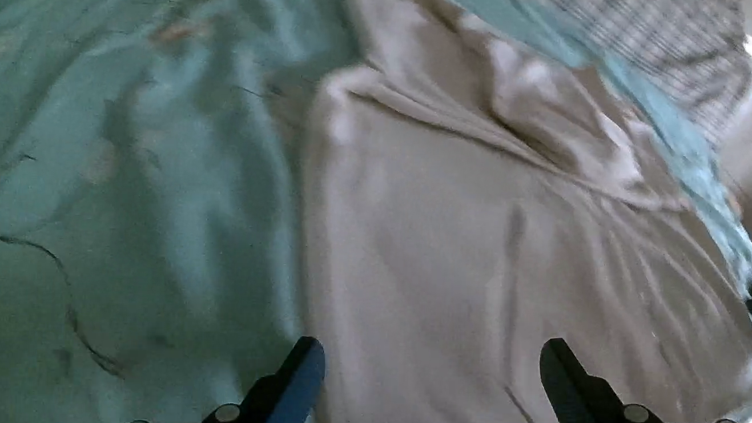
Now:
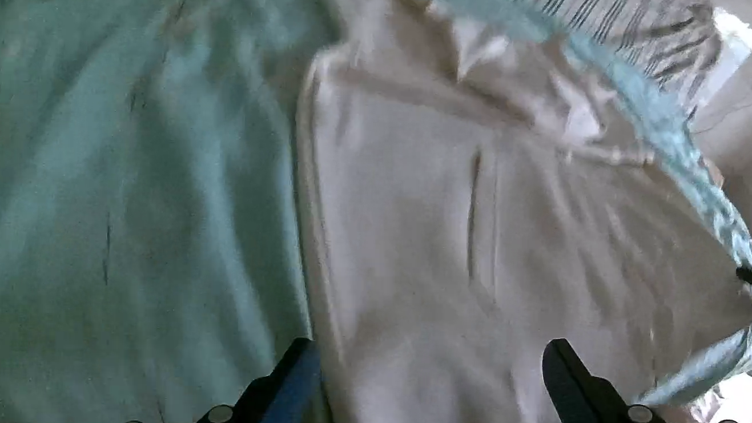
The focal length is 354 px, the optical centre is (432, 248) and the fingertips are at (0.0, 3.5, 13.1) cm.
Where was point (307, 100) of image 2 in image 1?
[317, 133]
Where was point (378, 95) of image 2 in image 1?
[402, 126]
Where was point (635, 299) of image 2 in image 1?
[667, 373]
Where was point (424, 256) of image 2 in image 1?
[444, 319]
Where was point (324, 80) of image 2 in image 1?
[340, 106]
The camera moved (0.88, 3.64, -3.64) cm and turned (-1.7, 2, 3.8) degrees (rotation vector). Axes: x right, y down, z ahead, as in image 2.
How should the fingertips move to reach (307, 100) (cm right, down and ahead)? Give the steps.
Same point in image 1: (317, 133)
Lens distortion: too large to triangulate
Estimated depth ~ 22.1 cm
Right of the camera ~ -8.7 cm
Down from the camera ~ -10.3 cm
From the fingertips = (right, down, depth) - fingertips = (-8.7, -10.3, 22.1) - (0.0, 3.5, 13.1) = (-8.7, -13.8, 9.0) cm
Would closing now pinch that exact spot? no
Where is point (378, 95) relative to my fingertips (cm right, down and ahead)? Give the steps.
Same point in image 1: (402, 126)
Lens distortion: too large to triangulate
Estimated depth ~ 26.8 cm
Right of the camera ~ -4.3 cm
Down from the camera ~ -12.5 cm
From the fingertips = (right, down, depth) - fingertips = (-4.3, -12.5, 26.8) - (0.0, 3.5, 13.1) = (-4.3, -16.0, 13.7) cm
Would closing now pinch that exact spot? no
